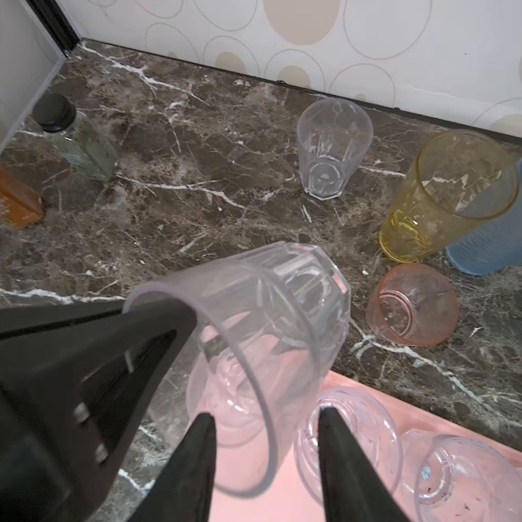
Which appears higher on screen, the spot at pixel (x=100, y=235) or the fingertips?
the spot at pixel (x=100, y=235)

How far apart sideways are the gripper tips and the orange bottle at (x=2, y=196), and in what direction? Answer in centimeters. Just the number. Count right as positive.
-31.4

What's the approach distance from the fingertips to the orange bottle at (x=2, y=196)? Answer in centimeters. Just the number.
28.7

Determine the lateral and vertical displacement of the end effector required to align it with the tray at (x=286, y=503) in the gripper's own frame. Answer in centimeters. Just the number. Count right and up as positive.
[2.1, -24.8]

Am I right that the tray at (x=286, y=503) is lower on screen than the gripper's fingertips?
yes

